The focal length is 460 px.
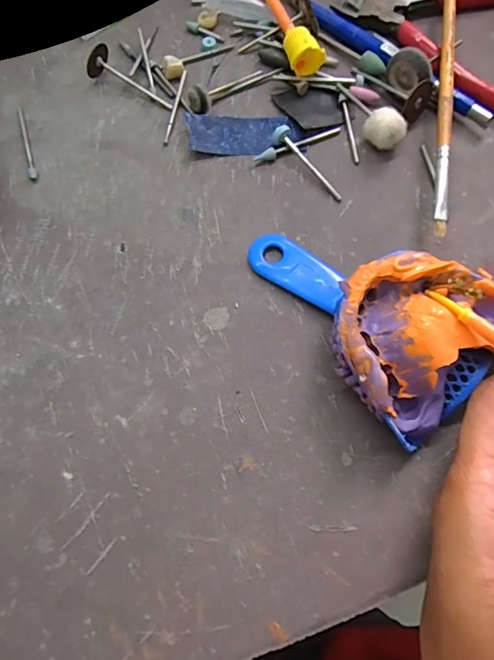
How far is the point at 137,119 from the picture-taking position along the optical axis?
0.236 meters

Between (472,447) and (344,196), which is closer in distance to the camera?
(472,447)

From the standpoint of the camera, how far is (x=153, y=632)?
0.164 meters

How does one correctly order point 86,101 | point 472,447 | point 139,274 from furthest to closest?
point 86,101
point 139,274
point 472,447

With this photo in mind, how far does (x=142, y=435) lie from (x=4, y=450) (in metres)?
0.054

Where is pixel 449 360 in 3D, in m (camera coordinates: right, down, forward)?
(0.074, 0.011, 0.168)

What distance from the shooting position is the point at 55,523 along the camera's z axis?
0.175 m

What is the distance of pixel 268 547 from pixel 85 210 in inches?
6.61

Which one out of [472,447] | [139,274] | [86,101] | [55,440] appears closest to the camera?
[472,447]

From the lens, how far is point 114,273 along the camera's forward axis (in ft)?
0.679

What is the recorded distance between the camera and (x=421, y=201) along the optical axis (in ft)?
0.726

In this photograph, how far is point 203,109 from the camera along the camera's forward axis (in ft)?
0.755

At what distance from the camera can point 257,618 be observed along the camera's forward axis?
166 millimetres

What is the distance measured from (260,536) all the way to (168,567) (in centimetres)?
3.6

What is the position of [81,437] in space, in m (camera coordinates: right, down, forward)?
(-0.067, 0.043, 0.185)

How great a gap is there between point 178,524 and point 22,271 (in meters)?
0.129

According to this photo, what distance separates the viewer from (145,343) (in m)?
0.198

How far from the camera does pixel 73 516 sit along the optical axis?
176 mm

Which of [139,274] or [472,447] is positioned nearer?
[472,447]

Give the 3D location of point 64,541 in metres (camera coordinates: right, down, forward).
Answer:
(-0.069, 0.080, 0.174)

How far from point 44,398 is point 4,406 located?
0.054ft

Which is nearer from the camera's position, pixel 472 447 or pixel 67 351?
pixel 472 447

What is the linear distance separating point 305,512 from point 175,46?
24.3 centimetres
